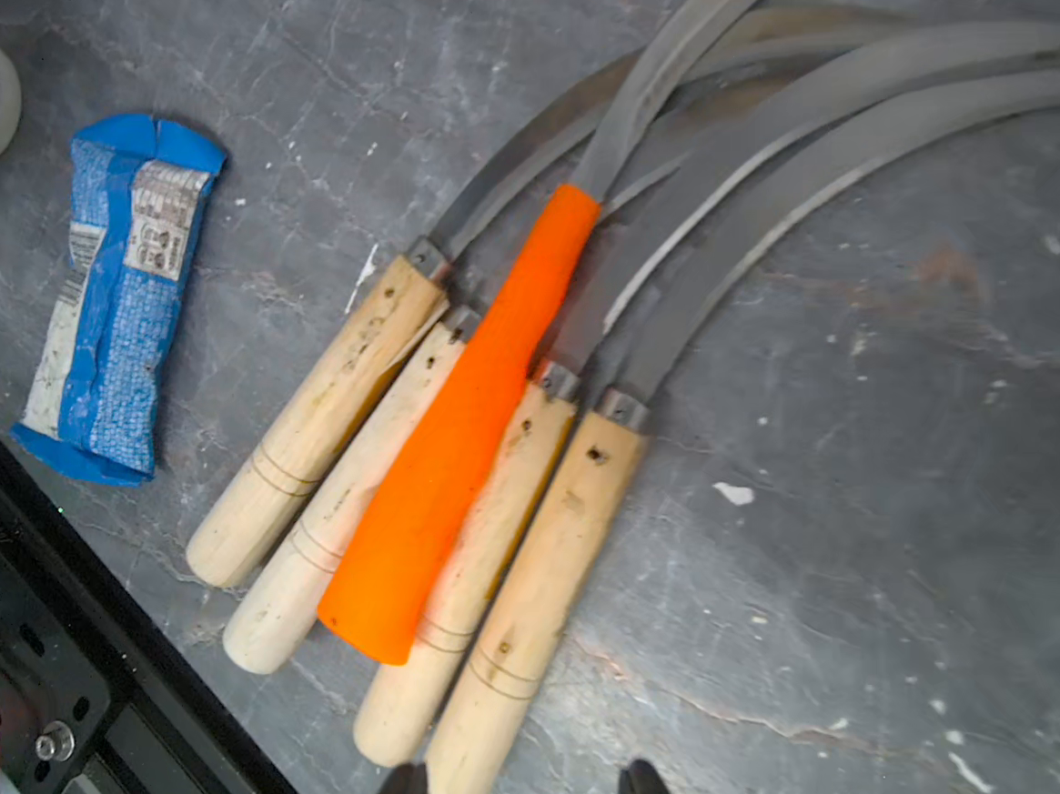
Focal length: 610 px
- gripper aperture needed for the outermost wooden handle seen at (343, 386)?
- 2.3cm
- Determine the length of the outermost wooden handle seen at (343, 386).
- 12.4cm
- Estimate how far from the lens the outermost wooden handle seen at (343, 386) is.
- 20.0cm
